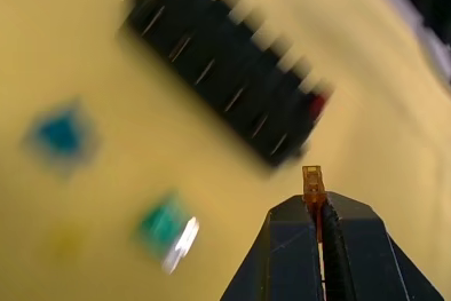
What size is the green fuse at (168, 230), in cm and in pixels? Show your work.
Real size ≈ 1.9 cm
Endpoints: (150, 210), (187, 251)
Apparent size = √((187 − 150)² + (251 − 210)²) = 55 px
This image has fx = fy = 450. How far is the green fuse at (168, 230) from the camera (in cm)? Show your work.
Distance from the camera = focal length × real size ÷ apparent size = 450 × 1.9 ÷ 55 = 15.5 cm
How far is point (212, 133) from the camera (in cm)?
20.5
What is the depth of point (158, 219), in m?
0.157
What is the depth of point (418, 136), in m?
0.379
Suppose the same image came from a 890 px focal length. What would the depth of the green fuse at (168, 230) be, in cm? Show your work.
Distance from the camera = focal length × real size ÷ apparent size = 890 × 1.9 ÷ 55 = 30.7 cm
